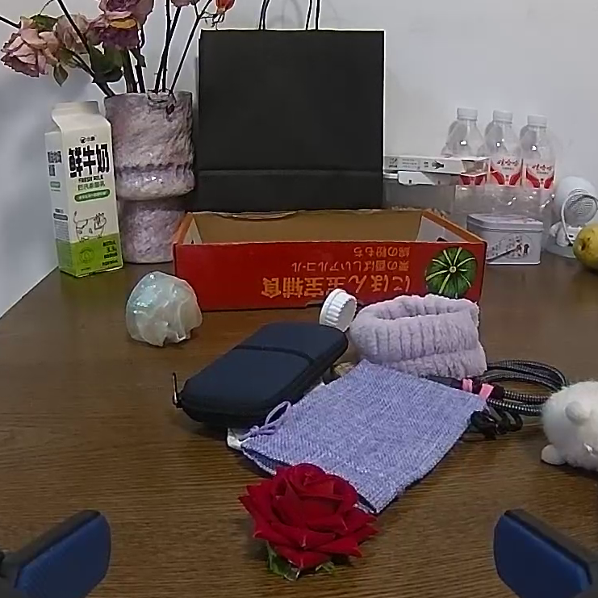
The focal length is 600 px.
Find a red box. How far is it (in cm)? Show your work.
Position in the image: (240, 260)
Edge pixels: (174, 261), (483, 256)
Size in pixels = √((483 − 174)² + (261 − 256)²) = 309 px
Physical size ≈ 32.1 cm
Depth = focal length × physical size ÷ size in pixels = 600 × 32.1 ÷ 309 = 62.3 cm
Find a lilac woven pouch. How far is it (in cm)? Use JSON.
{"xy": [375, 428], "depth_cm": 36.3}
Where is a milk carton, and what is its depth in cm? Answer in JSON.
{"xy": [79, 147], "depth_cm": 70.4}
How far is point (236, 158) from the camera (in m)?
0.779
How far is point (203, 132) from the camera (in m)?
0.762
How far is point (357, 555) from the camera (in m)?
0.259
